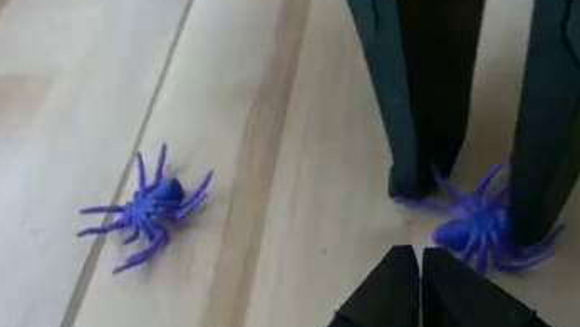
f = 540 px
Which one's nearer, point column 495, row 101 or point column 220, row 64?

point column 495, row 101

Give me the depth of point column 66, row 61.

19.7 cm

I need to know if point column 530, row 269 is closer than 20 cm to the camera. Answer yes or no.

yes

